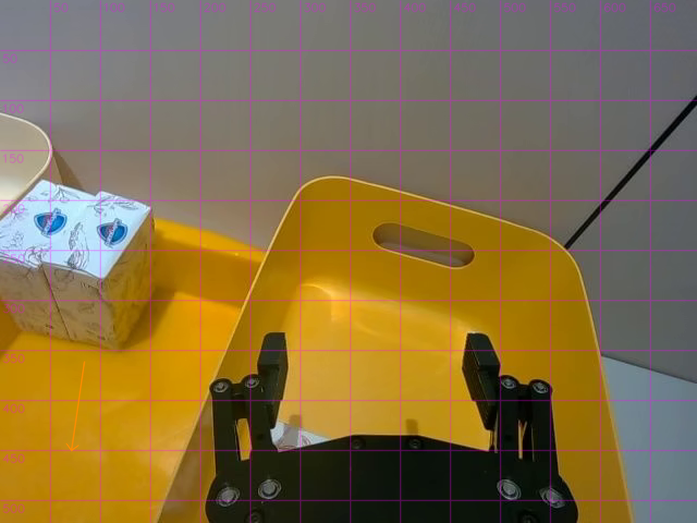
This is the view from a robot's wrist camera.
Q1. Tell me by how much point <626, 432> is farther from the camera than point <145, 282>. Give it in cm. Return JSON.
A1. {"value_cm": 4.7}

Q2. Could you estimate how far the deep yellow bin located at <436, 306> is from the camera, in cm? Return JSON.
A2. {"value_cm": 37.8}

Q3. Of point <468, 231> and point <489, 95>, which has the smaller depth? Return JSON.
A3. {"value": "point <489, 95>"}

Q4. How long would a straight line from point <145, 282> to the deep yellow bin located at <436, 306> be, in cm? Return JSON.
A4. {"value_cm": 23.6}

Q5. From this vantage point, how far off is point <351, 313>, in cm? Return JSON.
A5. {"value_cm": 37.1}

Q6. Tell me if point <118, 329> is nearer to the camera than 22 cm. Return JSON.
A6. {"value": false}

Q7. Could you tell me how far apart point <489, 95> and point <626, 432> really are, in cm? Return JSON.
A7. {"value_cm": 30.8}

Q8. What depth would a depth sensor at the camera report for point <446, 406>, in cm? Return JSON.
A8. {"value_cm": 33.8}

